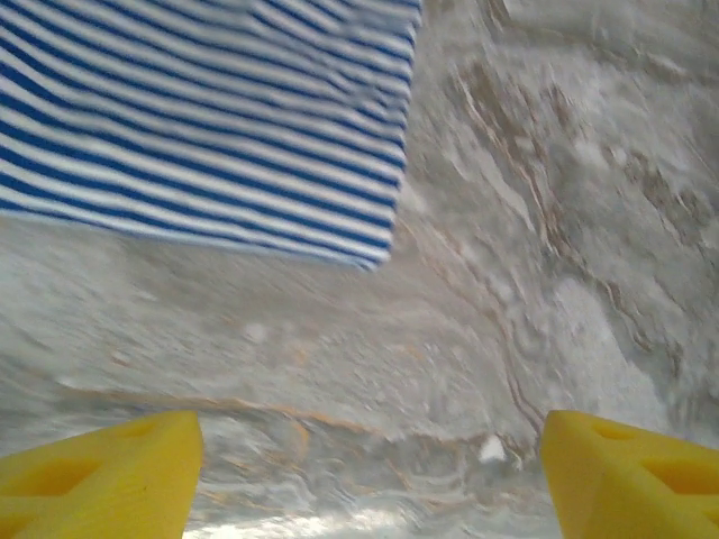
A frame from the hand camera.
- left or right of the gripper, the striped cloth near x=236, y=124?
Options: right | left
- left
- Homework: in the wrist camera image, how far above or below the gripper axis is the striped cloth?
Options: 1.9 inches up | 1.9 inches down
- 1.9 inches up
